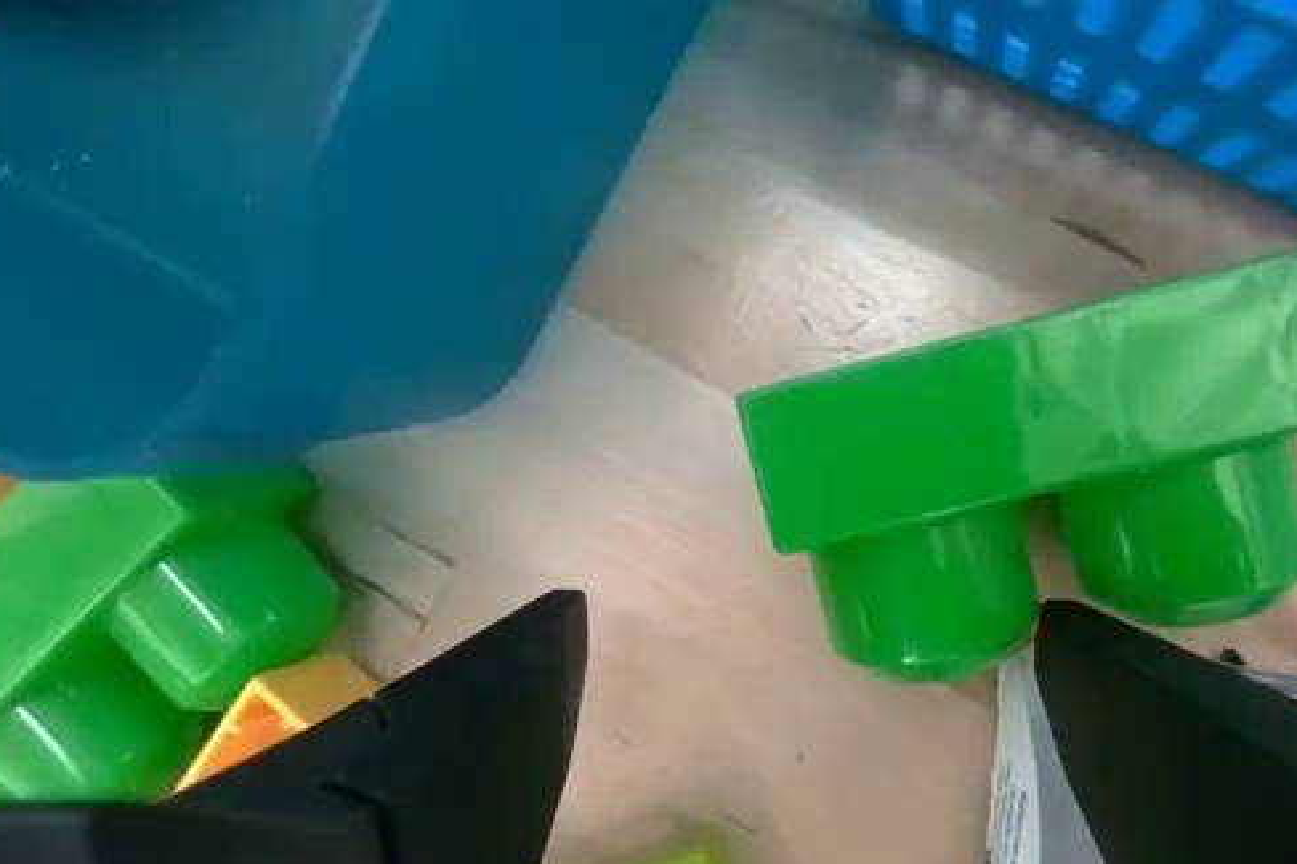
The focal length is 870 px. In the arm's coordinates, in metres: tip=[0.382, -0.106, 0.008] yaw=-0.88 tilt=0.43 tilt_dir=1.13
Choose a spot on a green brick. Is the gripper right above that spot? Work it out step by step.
Green brick: at (1130, 402)
Going straight down, the gripper lands at: (815, 631)
Gap right in the image ≈ 0.034 m
Gap up in the image ≈ 0.026 m
Image right, in the arm's axes = (cos(yaw), sin(yaw)) = (cos(-0.88), sin(-0.88)) = (0.637, -0.771)
Image up, in the arm's axes = (-sin(yaw), cos(yaw)) = (0.771, 0.637)
Move = gap right × image right + gap up × image up = 0.034 × (0.637, -0.771) + 0.026 × (0.771, 0.637) = (0.042, -0.010) m
Goal = tip + move = (0.382, -0.106) + (0.042, -0.010) = (0.424, -0.116) m
Distance to move = √(0.042² + (-0.010)²) = 0.043 m
Lined up (within 0.02 m)? 0.043 ≥ 0.02, so no
